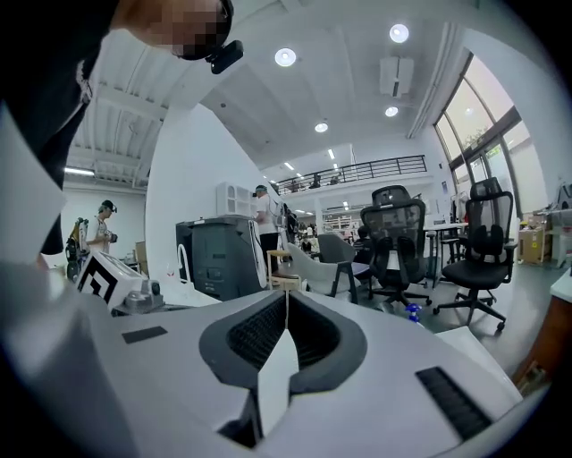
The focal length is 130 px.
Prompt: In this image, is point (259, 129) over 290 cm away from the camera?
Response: yes

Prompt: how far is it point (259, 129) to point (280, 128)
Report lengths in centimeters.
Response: ~94.2 cm

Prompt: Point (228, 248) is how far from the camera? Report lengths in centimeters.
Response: Depth: 107.0 cm.

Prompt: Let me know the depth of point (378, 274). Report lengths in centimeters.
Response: 99.2 cm, roughly.

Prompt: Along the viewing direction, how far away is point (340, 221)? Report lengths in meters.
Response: Looks like 6.357 m.

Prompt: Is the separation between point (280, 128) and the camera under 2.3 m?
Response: no

